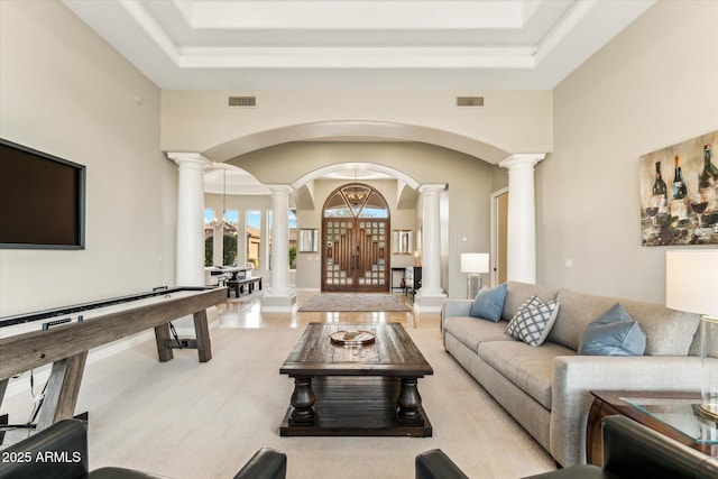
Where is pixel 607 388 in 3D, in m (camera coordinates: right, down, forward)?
(1.31, 0.79, 1.98)

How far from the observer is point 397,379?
3.25 m

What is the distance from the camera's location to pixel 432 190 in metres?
7.98

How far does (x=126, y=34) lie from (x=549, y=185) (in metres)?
5.65

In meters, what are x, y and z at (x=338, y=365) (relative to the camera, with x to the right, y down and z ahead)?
(-0.14, 0.83, 2.50)

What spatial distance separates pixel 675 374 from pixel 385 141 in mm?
6459

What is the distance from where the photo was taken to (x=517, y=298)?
4.02 metres

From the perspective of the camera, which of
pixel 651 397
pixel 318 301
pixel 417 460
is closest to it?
pixel 417 460

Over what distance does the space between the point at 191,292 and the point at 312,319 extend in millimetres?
2949

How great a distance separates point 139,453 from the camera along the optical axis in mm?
2236

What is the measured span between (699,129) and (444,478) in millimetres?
3584

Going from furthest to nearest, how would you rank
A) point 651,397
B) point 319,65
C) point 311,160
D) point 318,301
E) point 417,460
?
1. point 318,301
2. point 311,160
3. point 319,65
4. point 651,397
5. point 417,460

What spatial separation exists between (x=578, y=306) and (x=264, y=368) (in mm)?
2951

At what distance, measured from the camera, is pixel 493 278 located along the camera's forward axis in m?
7.62

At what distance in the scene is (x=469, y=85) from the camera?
5.25 meters

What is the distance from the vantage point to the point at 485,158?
616 centimetres

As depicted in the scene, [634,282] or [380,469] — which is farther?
[634,282]

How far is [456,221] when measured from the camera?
771cm

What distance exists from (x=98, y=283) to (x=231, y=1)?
3449mm

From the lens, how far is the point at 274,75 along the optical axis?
195 inches

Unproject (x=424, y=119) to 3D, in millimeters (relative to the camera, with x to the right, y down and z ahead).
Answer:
(939, -1717, 5391)

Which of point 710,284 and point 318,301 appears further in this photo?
point 318,301

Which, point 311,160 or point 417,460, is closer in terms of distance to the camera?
point 417,460
